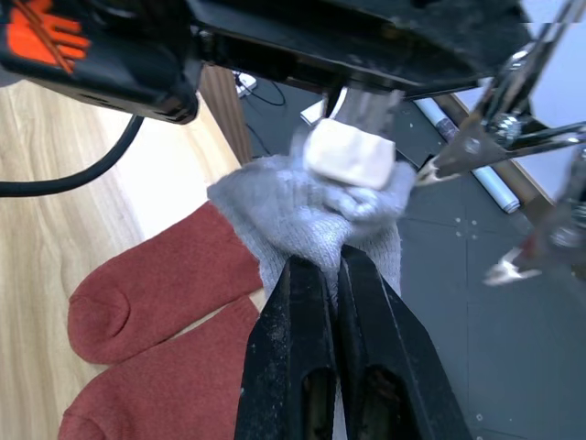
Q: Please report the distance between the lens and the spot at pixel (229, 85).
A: 40.2 cm.
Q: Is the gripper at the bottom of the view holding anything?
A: Yes, its black jaws are pinching a piece of soft grey fabric that looks like a sock.
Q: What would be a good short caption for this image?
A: Robot gripper handling socks
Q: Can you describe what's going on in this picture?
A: A black gripper holds a grey cloth item up near other robotic hardware, with rust-red socks lying on a light wood surface to the left and a dark surface to the right.
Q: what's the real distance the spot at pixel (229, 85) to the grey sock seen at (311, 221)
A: 35.6 cm.
